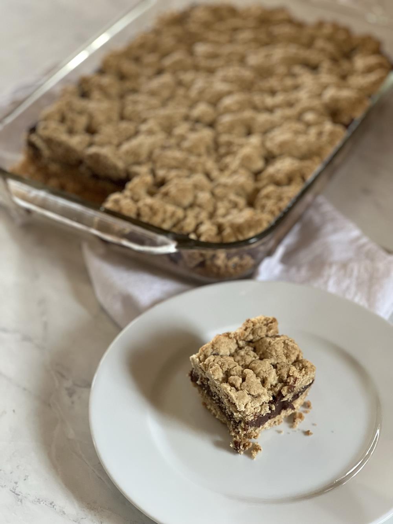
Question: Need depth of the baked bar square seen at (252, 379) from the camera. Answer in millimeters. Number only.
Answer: 621

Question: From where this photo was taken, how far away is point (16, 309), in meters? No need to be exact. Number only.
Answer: 0.76

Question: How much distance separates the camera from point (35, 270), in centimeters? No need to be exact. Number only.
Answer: 79

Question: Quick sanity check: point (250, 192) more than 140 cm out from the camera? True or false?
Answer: false

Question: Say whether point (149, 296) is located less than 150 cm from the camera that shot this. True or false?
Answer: true

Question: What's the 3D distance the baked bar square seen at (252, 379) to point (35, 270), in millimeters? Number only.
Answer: 247

